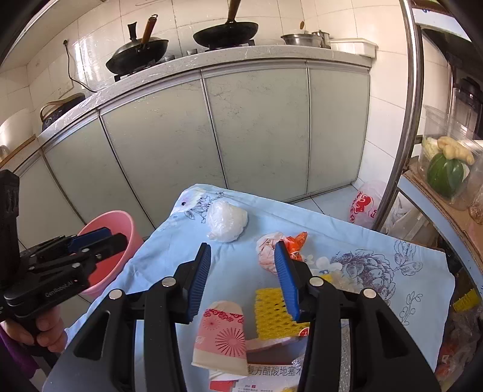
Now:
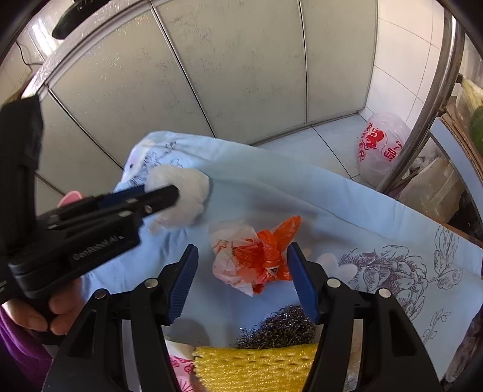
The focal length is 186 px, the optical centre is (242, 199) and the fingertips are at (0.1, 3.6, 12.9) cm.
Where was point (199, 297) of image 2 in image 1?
[239, 287]
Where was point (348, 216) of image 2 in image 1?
[334, 236]
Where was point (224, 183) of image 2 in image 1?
[258, 217]
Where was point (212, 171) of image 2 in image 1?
[252, 211]
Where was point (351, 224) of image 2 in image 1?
[336, 240]
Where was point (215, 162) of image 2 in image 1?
[253, 207]
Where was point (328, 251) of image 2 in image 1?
[323, 256]
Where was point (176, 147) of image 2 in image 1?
[224, 195]
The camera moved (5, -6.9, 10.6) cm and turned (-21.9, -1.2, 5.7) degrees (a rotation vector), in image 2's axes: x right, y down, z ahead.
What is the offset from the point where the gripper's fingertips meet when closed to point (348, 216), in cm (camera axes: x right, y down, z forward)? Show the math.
Same point in image 1: (334, 236)
Lens distortion: noticeable, but triangulation still works here
With the camera's turn undone = (334, 236) rotated by (21.9, 1.2, -5.7) degrees = (339, 154)
Parallax in y = 154 - 216 = -62 px
Pixels from centre = 154 - 199 = -45 px
Depth = (focal length * move down - pixels from centre * move ahead) / parallax = (186 * (-6.9) - (-45) * 10.6) / (-62) = (-1283.4 - (-477)) / (-62) = -806.4 / (-62) = 13.0 cm
Right of the camera ≈ 8.4 cm
Down from the camera ≈ 1.4 cm
Offset = (right, down, depth) - fingertips = (8.4, 1.4, 13.0) - (0.1, 3.6, 12.9) = (8.3, -2.2, 0.1) cm
Would the fingertips close on that exact spot? no
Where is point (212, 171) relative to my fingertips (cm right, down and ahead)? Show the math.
Same point in image 1: (252, 211)
Lens distortion: small
With the camera's turn undone = (252, 211) rotated by (21.9, 1.2, -5.7) degrees = (254, 137)
Parallax in x = 254 - 212 = 42 px
Pixels from centre = 254 - 242 = 12 px
Depth = (focal length * move right - pixels from centre * move ahead) / parallax = (186 * 5 - 12 * 10.6) / 42 = (930 - 127.2) / 42 = 802.8 / 42 = 19.1 cm
Right of the camera = (x - centre x) * depth / focal length = (212 - 242) * 19.1 / 186 = -3.1 cm
Down from the camera = (y - centre y) * depth / focal length = (171 - 199) * 19.1 / 186 = -2.9 cm
Offset = (right, down, depth) - fingertips = (-3.1, -2.9, 19.1) - (0.1, 3.6, 12.9) = (-3.2, -6.5, 6.2) cm
Would the fingertips close on that exact spot? no
